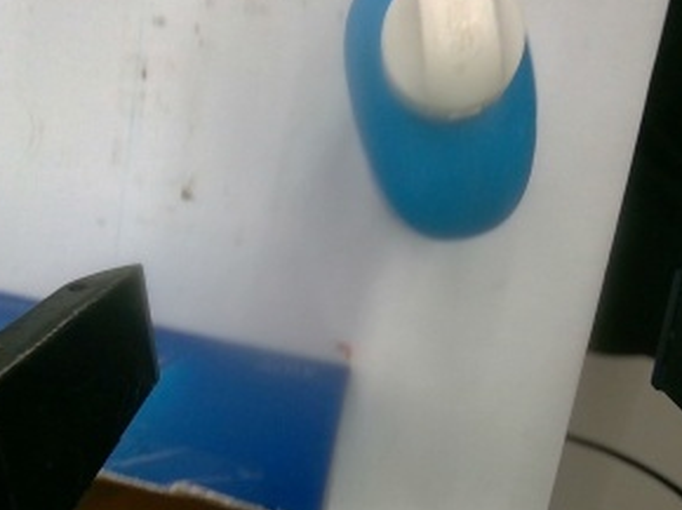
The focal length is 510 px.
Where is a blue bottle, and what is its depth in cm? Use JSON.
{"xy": [438, 48], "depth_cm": 10.8}
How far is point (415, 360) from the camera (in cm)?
31.6
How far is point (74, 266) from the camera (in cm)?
32.2
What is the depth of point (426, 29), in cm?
10.7
